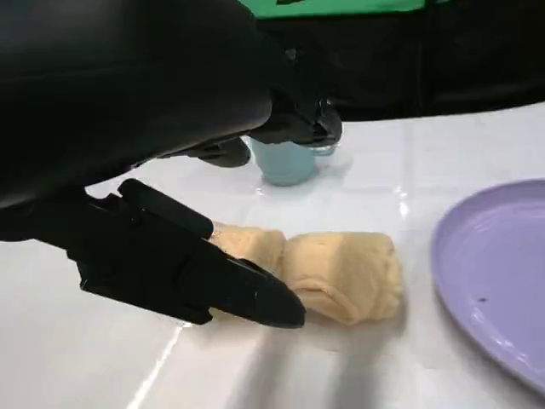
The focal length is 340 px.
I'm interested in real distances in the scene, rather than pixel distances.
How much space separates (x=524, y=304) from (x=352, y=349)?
119mm

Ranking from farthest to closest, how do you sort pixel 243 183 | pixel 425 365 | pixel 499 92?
pixel 499 92, pixel 243 183, pixel 425 365

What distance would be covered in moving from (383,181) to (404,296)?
0.522ft

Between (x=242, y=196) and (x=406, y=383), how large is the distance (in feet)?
0.93

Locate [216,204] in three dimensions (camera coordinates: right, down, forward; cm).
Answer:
(-7.6, -0.1, 42.4)

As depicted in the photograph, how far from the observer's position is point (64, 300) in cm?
34.7

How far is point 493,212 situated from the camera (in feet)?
0.92

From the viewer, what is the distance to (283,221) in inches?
14.33

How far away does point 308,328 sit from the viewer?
251 mm

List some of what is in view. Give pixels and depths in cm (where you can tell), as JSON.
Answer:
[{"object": "towel", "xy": [341, 273]}, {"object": "plate", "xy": [501, 273], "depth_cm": 24.3}]

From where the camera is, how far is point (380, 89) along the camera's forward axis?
86.3 cm

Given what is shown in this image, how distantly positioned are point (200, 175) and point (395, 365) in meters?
0.38

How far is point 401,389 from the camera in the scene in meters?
0.20

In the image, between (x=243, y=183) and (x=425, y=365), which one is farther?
(x=243, y=183)

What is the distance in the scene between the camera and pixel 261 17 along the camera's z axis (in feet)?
2.75

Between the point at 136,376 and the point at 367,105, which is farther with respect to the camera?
the point at 367,105

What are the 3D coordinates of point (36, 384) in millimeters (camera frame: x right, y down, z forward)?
(-196, 146, 270)

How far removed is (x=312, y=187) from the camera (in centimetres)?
40.2
